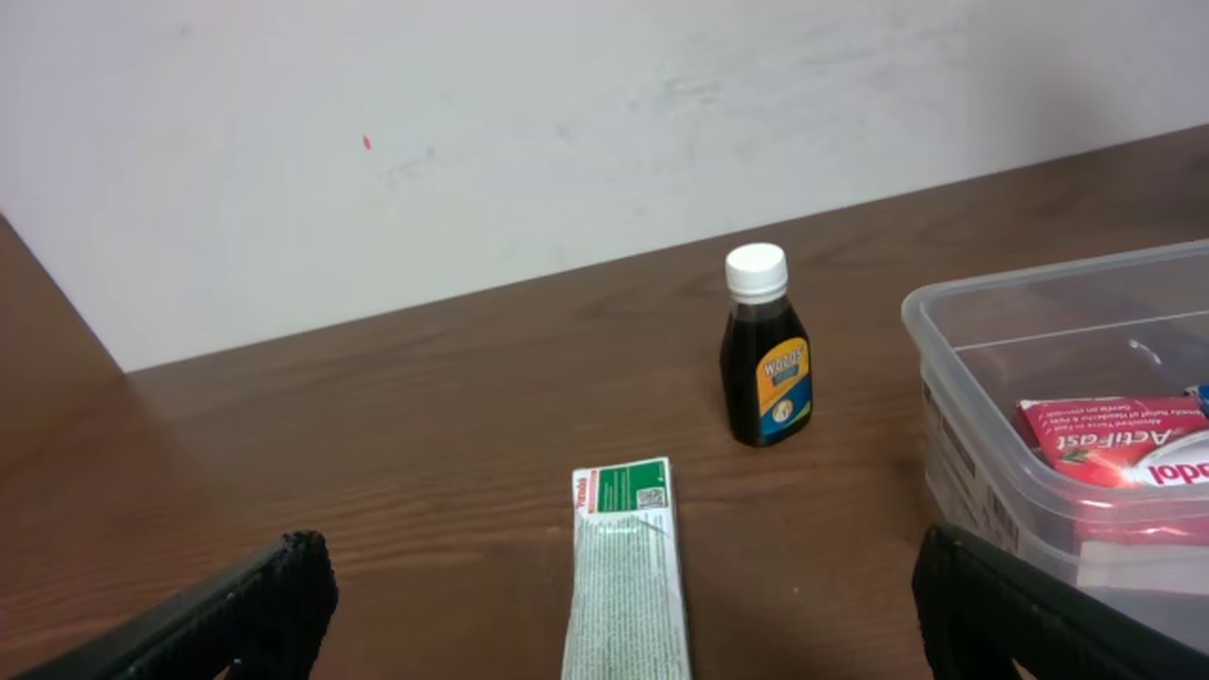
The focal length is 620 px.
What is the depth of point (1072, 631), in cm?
6.3
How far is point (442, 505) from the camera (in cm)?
36.9
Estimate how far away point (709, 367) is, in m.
0.428
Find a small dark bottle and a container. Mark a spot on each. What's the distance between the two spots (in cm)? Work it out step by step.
Small dark bottle: at (766, 340), depth ≈ 31.5 cm
Container: at (1077, 329), depth ≈ 27.3 cm
Offset across the image ≈ 13.1 cm
Depth offset = 31.5 − 27.3 = 4.2 cm
Straight-line distance = √(offset across the image² + depth offset²) = √(13.1² + 4.2²) = 13.8 cm
